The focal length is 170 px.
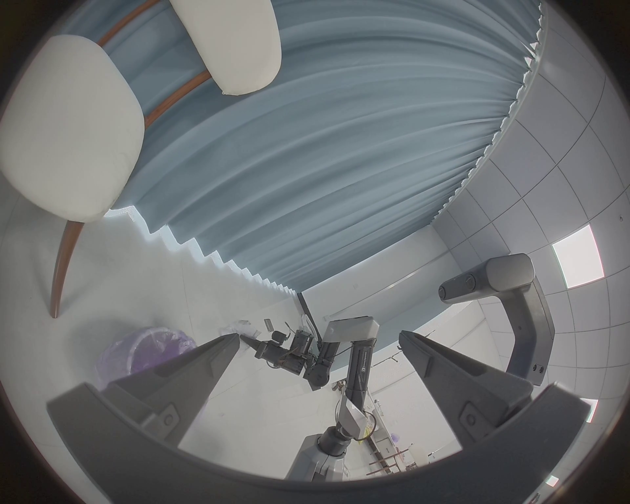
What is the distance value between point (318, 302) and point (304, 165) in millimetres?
2453

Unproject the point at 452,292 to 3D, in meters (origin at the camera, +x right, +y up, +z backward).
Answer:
(0.166, -0.048, -0.168)

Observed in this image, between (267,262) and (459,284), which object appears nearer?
(459,284)

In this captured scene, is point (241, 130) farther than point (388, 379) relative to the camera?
No

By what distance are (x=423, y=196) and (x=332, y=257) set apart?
1.235 meters

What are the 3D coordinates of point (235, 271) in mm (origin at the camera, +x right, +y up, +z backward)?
(-631, -152, -1265)

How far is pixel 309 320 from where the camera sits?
2.608 m

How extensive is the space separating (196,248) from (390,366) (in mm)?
2884

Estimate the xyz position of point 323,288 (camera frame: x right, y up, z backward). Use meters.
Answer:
(0.141, -0.609, -2.871)

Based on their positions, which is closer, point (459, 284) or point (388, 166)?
point (459, 284)

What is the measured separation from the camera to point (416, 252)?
2.757m

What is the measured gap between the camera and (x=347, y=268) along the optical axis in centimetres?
289.0

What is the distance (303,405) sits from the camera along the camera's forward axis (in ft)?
3.602

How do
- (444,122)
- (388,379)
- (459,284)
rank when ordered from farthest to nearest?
(388,379), (444,122), (459,284)

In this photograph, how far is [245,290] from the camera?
127.9 centimetres

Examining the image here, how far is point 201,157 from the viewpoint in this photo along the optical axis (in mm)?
502

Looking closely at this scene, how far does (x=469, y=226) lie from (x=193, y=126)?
3135 mm

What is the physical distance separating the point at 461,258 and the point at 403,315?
1.468 m

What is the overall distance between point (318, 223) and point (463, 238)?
2562 millimetres

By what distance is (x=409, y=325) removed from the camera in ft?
5.677

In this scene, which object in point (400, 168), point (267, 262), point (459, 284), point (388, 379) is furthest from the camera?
point (388, 379)

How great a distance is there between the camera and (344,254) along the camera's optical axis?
2.128 metres

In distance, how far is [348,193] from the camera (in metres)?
1.074
